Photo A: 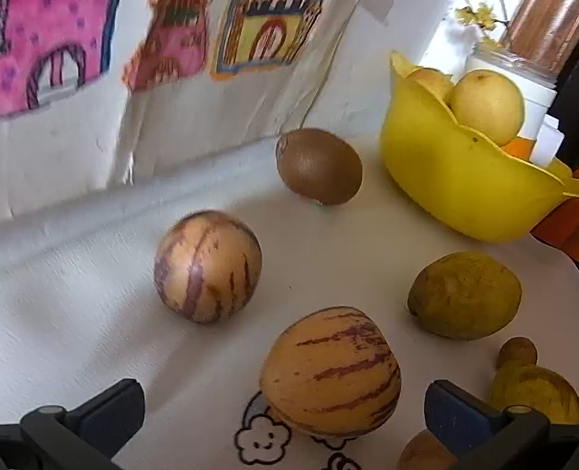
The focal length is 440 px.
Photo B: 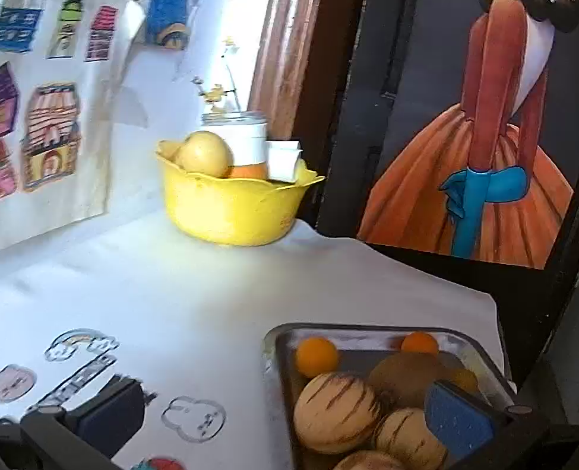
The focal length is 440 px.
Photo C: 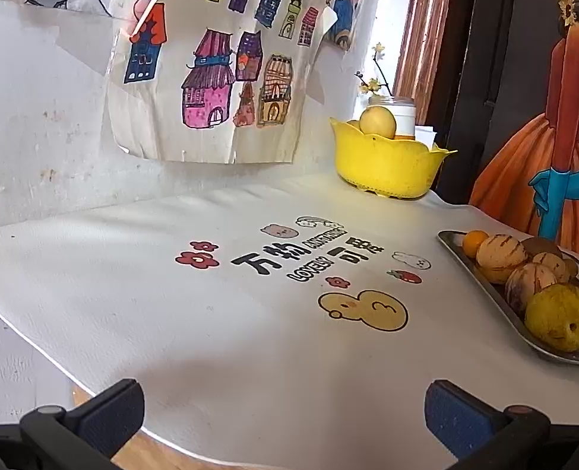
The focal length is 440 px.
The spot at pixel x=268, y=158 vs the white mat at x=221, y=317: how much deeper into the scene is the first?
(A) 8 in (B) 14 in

(B)

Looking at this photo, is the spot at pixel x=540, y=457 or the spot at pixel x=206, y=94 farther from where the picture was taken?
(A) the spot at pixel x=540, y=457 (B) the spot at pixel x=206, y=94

(B)

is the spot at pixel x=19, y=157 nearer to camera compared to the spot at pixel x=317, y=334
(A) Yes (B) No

(B)

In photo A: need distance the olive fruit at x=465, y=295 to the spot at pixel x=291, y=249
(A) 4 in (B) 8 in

(A)

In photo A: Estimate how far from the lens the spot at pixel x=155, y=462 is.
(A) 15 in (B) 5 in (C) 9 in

(B)

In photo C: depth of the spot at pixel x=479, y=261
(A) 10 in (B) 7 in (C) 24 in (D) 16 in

(D)

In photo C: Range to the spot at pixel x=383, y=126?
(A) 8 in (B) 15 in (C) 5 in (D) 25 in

(D)

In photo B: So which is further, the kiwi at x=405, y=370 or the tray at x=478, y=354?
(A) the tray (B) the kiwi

(A)

